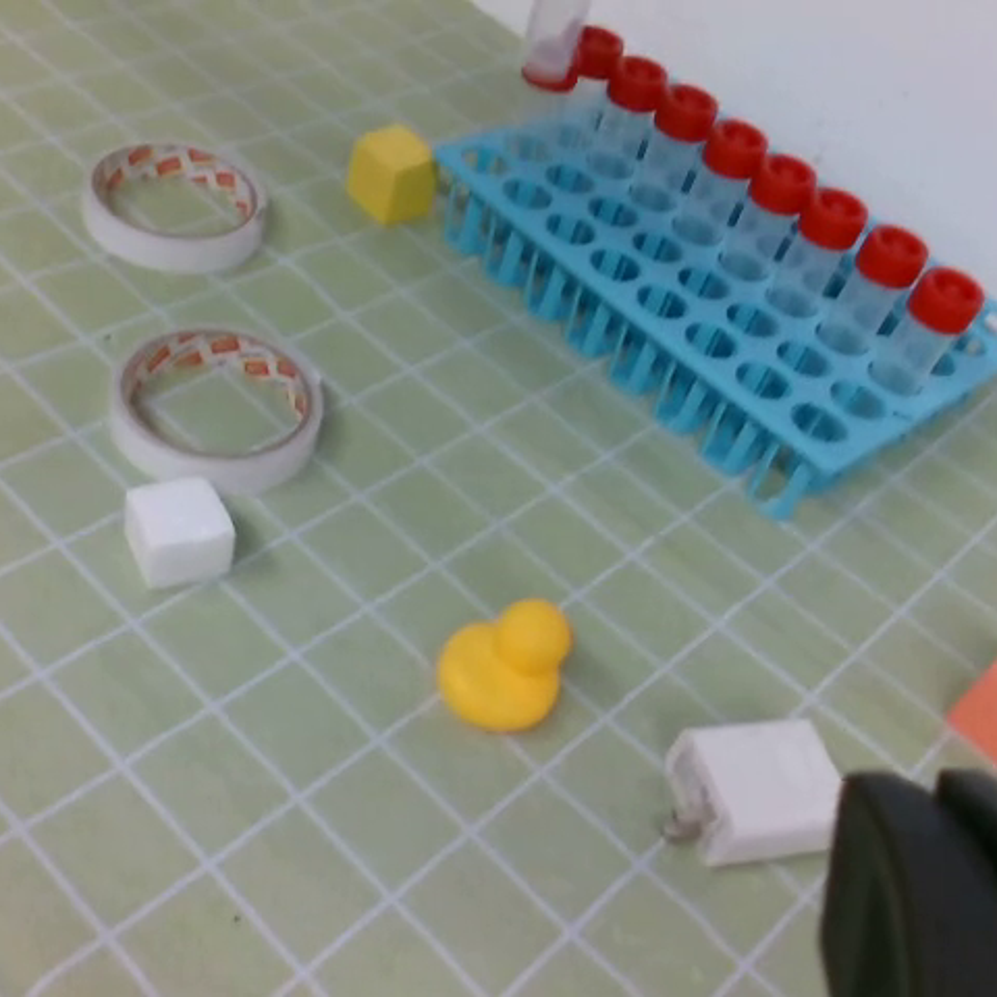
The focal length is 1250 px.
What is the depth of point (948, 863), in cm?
9.4
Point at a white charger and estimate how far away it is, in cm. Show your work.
Pixel: (759, 786)
Edges: (746, 723), (759, 861)
Size in pixels = √((759 - 746)² + (861 - 723)²) = 139 px
Physical size ≈ 5.0 cm
Depth = focal length · physical size / size in pixels = 1250 · 5.0 / 139 = 45.0 cm
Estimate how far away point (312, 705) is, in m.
0.471
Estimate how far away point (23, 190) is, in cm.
64.5
